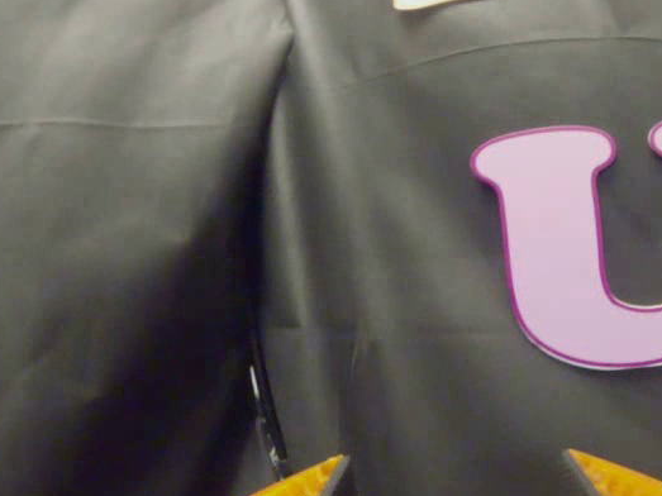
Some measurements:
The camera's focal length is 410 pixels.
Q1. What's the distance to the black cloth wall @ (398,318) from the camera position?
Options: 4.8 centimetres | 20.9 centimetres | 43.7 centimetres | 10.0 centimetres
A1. 43.7 centimetres

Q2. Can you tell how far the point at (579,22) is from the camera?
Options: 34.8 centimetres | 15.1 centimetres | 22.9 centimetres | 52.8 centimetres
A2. 34.8 centimetres

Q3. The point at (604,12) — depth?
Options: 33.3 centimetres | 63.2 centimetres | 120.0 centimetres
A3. 33.3 centimetres

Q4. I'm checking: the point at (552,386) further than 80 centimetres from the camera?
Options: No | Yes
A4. No

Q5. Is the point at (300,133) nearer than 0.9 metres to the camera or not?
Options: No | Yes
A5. Yes

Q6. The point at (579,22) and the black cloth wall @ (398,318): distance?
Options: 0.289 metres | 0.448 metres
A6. 0.448 metres

